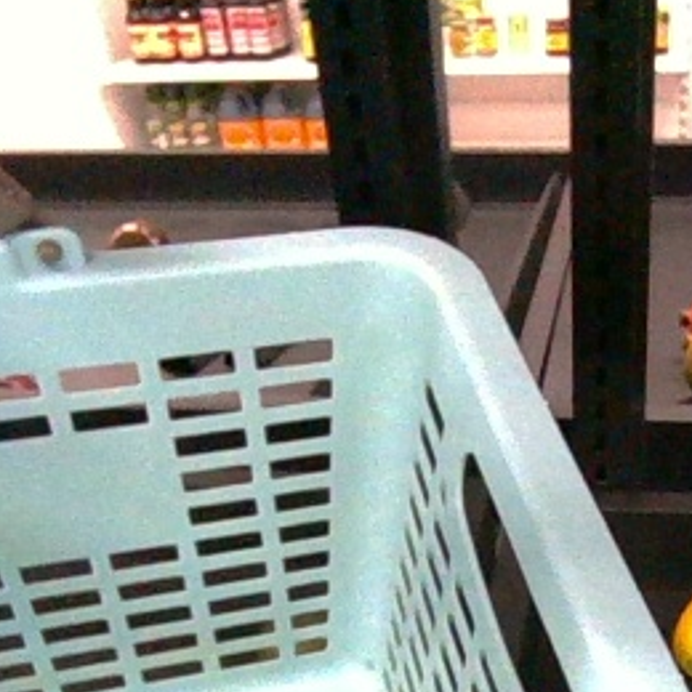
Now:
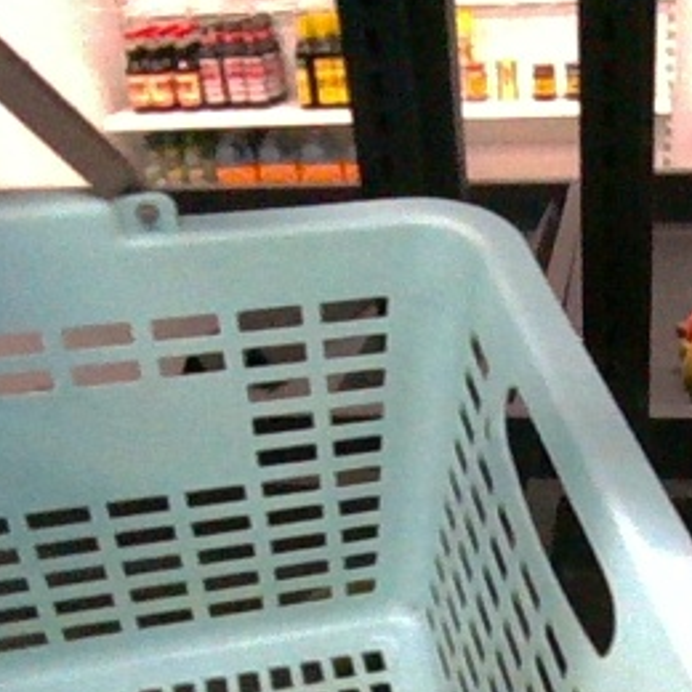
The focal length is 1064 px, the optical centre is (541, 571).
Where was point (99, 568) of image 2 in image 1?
[15, 636]
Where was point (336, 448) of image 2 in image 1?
[278, 503]
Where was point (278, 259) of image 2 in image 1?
[203, 300]
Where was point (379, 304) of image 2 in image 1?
[321, 347]
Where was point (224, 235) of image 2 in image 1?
[138, 275]
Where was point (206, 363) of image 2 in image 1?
[126, 416]
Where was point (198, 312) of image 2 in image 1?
[113, 361]
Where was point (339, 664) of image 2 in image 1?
out of view
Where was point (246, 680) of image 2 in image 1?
out of view
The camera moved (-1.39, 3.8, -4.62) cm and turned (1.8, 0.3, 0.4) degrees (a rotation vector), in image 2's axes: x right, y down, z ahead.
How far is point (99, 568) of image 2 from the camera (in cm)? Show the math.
Same point in image 1: (15, 636)
Lens distortion: small
Without the rotation = (15, 636) rotated by (-1.8, -0.3, -0.4) degrees = (7, 674)
Parallax in y = 674 - 568 = 106 px
Pixels from centre = 674 - 571 = 103 px
Depth = (focal length * move down - pixels from centre * move ahead) / parallax = (1064 * 3.8 - 103 * (-4.62)) / 106 = (4043.2 - (-475.86)) / 106 = 4519.06 / 106 = 42.6 cm
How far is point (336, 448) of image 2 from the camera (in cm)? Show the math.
Same point in image 1: (278, 503)
Lens distortion: small
Without the rotation = (278, 503) rotated by (-1.8, -0.3, -0.4) degrees = (272, 538)
Parallax in y = 538 - 448 = 90 px
Pixels from centre = 538 - 571 = -33 px
Depth = (focal length * move down - pixels from centre * move ahead) / parallax = (1064 * 3.8 - (-33) * (-4.62)) / 90 = (4043.2 - 152.46) / 90 = 3890.74 / 90 = 43.2 cm
